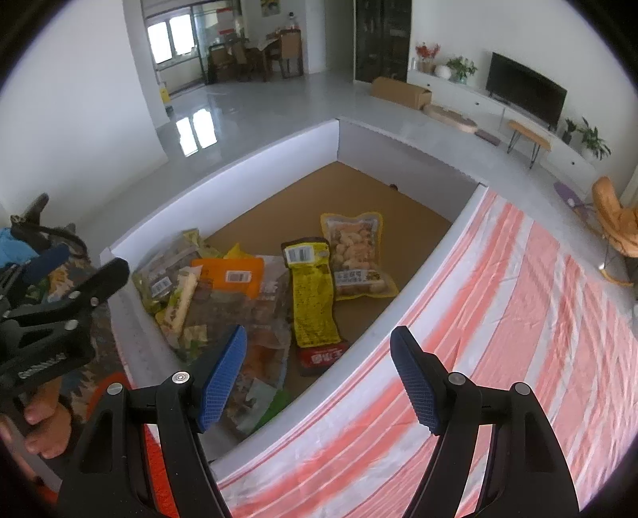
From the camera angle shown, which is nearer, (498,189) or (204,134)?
(498,189)

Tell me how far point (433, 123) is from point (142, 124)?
2488 mm

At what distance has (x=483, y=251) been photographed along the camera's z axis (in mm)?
313

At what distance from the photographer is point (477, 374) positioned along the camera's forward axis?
0.701 feet

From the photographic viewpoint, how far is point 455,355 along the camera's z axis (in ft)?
0.759

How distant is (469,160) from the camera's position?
1.455 meters

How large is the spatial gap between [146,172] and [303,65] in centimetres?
292.6

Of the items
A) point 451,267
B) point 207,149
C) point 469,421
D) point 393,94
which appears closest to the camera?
point 469,421

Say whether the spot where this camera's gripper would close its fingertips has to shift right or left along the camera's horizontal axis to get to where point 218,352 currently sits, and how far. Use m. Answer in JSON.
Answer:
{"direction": "left", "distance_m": 0.040}

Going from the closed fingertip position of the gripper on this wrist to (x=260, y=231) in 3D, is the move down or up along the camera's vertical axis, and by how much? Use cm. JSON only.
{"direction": "up", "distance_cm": 7.9}

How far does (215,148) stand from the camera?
1.606 metres

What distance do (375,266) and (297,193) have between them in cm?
15.5

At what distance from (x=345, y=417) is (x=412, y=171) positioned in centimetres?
32.4

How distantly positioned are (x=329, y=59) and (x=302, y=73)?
0.493 meters

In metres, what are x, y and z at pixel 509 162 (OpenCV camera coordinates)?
(1.656, -0.875, 1.485)

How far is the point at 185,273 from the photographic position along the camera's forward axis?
22.5 centimetres

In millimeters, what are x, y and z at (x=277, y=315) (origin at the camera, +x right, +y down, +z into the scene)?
(-36, 48, 224)

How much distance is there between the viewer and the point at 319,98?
219.9cm

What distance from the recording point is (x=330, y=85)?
2.536m

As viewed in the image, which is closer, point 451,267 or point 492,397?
point 492,397

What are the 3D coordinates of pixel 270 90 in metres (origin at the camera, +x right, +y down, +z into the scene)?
(-0.583, -2.231, 2.525)

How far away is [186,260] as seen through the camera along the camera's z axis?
0.239 m

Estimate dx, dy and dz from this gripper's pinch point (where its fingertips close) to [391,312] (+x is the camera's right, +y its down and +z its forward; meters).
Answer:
(0.052, -0.003, 0.036)

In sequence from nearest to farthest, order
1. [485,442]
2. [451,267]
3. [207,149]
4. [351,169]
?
1. [485,442]
2. [451,267]
3. [351,169]
4. [207,149]

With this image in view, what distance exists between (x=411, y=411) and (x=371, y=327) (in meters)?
0.128

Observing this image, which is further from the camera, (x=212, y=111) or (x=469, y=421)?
(x=212, y=111)

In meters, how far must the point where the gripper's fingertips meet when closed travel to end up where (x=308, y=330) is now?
0.099
